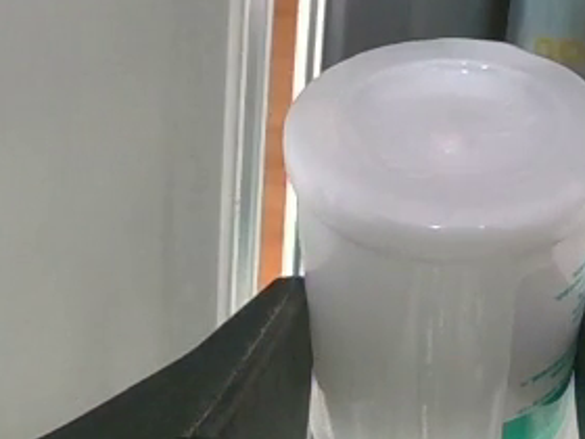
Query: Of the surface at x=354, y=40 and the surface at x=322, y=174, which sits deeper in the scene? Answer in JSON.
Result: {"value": "surface at x=354, y=40"}
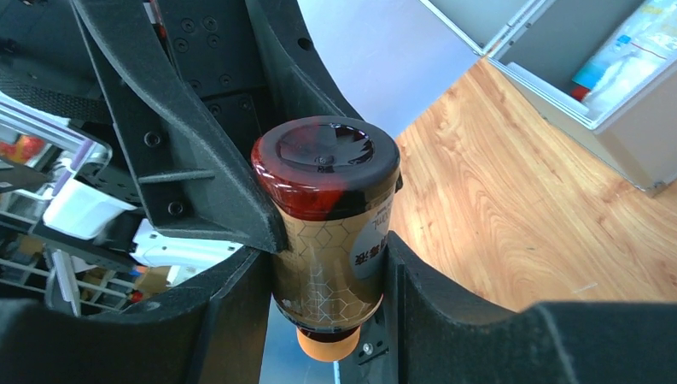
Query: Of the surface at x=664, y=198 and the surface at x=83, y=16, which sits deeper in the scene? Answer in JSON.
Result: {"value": "surface at x=664, y=198"}
